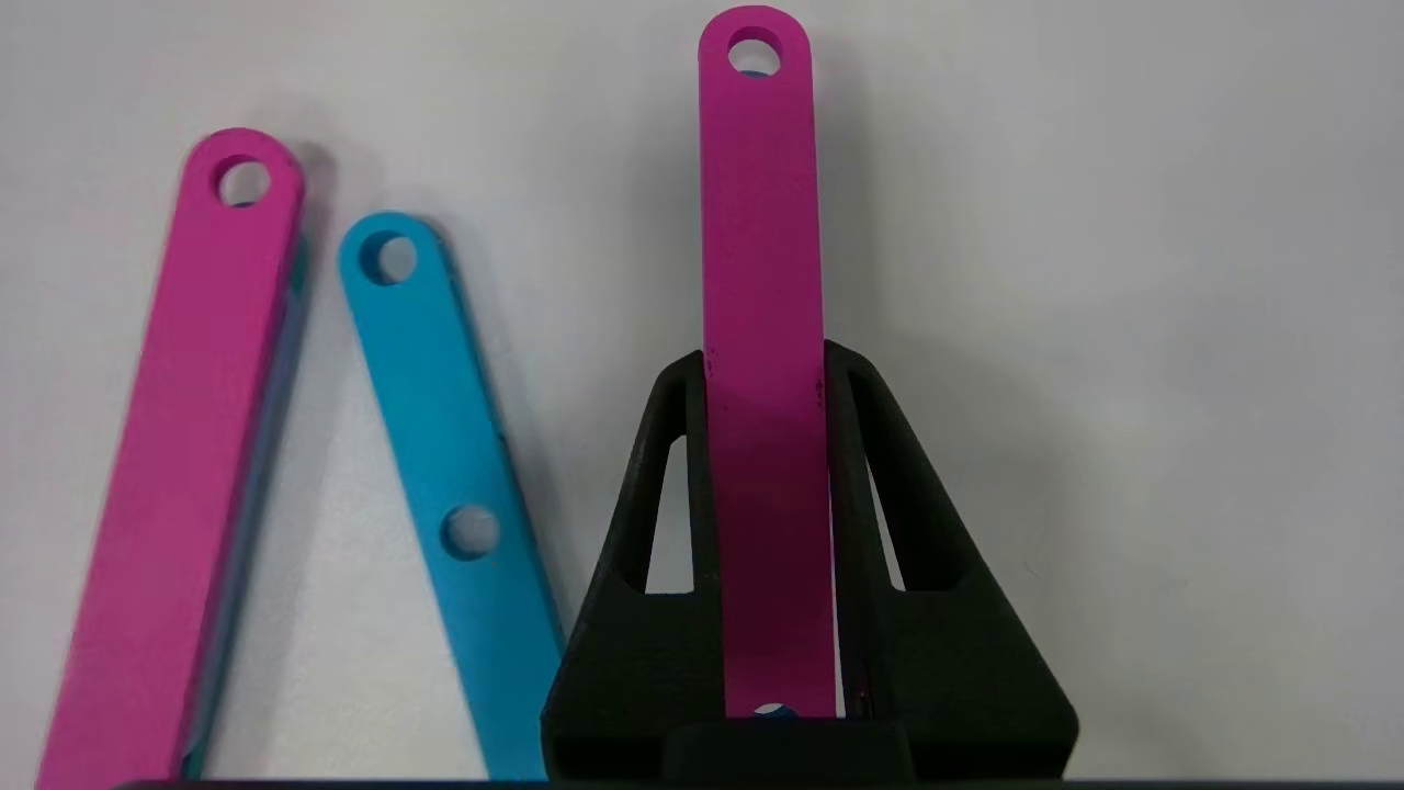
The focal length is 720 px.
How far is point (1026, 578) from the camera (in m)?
0.134
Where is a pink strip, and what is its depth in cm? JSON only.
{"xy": [119, 731], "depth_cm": 11.3}
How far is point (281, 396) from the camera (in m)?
0.132
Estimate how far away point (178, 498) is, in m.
0.117
